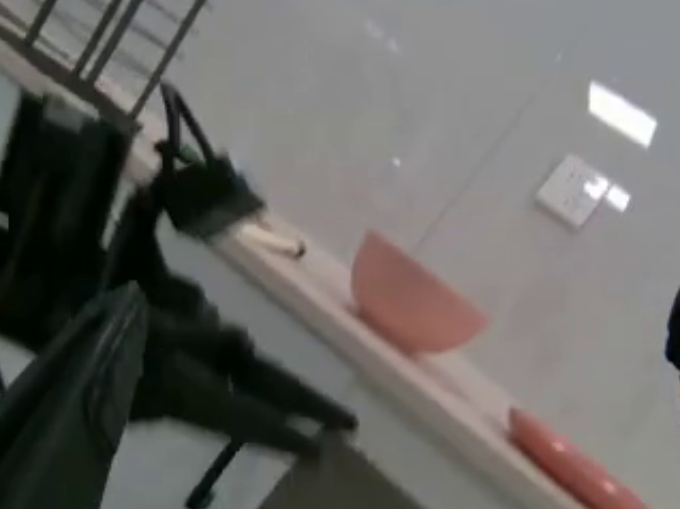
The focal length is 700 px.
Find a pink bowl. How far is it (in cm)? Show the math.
Pixel: (418, 313)
Edge pixels: (354, 265), (460, 344)
Size in the image = √((460 - 354)² + (344 - 265)²) = 132 px
Physical size ≈ 12.3 cm
Depth = focal length · physical size / size in the image = 700 · 12.3 / 132 = 65.2 cm
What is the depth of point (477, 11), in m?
1.131
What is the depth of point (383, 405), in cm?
52.5
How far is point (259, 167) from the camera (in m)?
1.257
